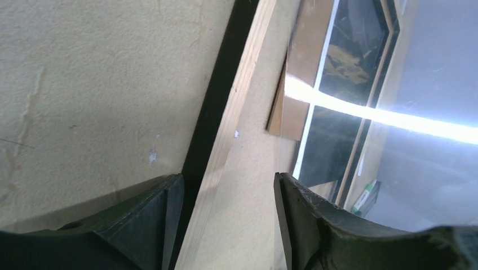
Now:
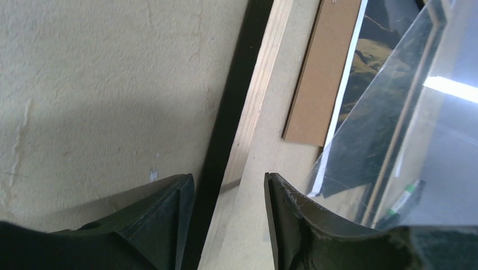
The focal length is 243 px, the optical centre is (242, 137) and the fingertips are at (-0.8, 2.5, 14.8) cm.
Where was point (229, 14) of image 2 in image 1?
[225, 9]
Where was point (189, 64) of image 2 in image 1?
[190, 51]
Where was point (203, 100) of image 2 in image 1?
[200, 86]
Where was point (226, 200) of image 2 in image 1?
[212, 188]
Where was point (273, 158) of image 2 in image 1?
[258, 149]
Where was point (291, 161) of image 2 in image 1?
[273, 153]
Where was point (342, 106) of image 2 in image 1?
[316, 104]
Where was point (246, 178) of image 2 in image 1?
[233, 167]
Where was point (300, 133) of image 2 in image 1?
[282, 127]
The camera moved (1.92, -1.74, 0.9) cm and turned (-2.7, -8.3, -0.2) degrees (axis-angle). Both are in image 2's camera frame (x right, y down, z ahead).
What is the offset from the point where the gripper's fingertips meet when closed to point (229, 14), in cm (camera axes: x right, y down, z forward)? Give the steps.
Same point in image 1: (225, 9)
Lens distortion: small
With the camera's turn undone = (225, 9) rotated by (2.7, 8.3, 0.2) degrees = (261, -6)
Disparity in x = 261 − 229 = 32 px
Pixels from centre = 261 − 242 = 19 px
Depth = (focal length × move right − pixels from centre × move ahead) / disparity = (243 × 1.92 − 19 × 0.9) / 32 = (466.56 − 17.1) / 32 = 449.46 / 32 = 14.0 cm
Right of the camera = (x − centre x) × depth / focal length = (229 − 242) × 14.0 / 243 = -0.7 cm
Down from the camera = (y − centre y) × depth / focal length = (14 − 137) × 14.0 / 243 = -7.1 cm
From the fingertips = (right, down, depth) − fingertips = (-0.7, -7.1, 14.0) − (-0.8, 2.5, 14.8) = (0.1, -9.6, -0.8) cm
Between the fingers? no
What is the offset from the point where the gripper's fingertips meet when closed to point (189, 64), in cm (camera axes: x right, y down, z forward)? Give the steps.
Same point in image 1: (190, 51)
Lens distortion: small
With the camera's turn undone = (190, 51) rotated by (2.7, 8.3, 0.2) degrees = (226, 40)
Disparity in x = 226 − 189 = 37 px
Pixels from centre = 226 − 242 = -16 px
Depth = (focal length × move right − pixels from centre × move ahead) / disparity = (243 × 1.92 − (-16) × 0.9) / 37 = (466.56 − (-14.4)) / 37 = 480.96 / 37 = 13.0 cm
Right of the camera = (x − centre x) × depth / focal length = (189 − 242) × 13.0 / 243 = -2.8 cm
Down from the camera = (y − centre y) × depth / focal length = (64 − 137) × 13.0 / 243 = -3.9 cm
From the fingertips = (right, down, depth) − fingertips = (-2.8, -3.9, 13.0) − (-0.8, 2.5, 14.8) = (-2.0, -6.4, -1.8) cm
Between the fingers? no
